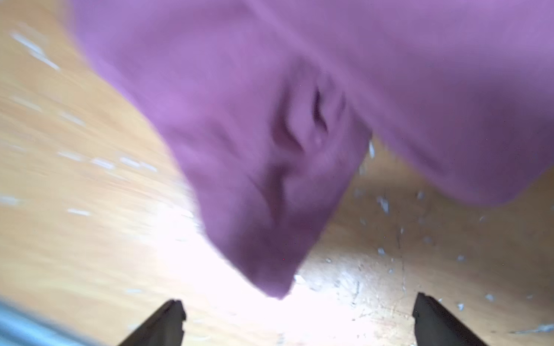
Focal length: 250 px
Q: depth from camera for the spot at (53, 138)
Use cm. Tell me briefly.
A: Approximately 17.3 cm.
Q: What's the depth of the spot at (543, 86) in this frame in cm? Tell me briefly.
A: Maybe 13.3 cm.
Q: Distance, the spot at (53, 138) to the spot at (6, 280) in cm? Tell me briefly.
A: Straight line: 9.7 cm.
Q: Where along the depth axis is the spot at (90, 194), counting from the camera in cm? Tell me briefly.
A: Somewhere near 17.2 cm.
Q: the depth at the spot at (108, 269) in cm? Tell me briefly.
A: About 17.2 cm.
